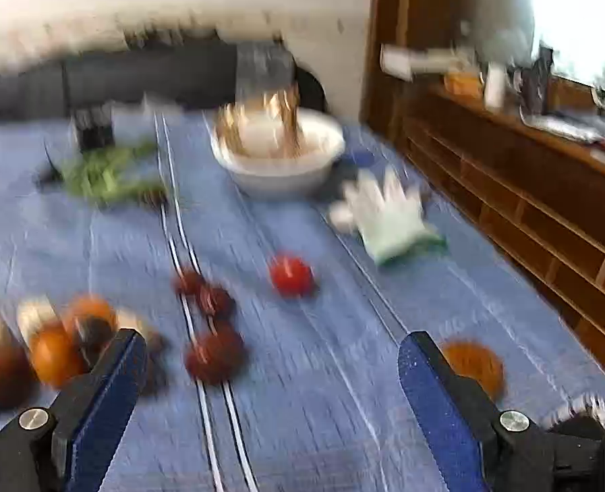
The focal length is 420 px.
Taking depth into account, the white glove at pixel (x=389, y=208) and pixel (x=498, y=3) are 1047 mm apart.
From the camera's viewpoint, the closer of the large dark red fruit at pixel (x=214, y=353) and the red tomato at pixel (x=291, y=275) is the large dark red fruit.
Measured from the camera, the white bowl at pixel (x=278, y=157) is 446 mm away.
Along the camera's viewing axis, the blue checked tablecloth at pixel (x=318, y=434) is 209 mm out.
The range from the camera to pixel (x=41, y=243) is 333 mm.
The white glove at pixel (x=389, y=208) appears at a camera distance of 409 mm.
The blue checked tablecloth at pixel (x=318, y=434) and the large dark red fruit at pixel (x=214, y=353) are 76 mm apart.
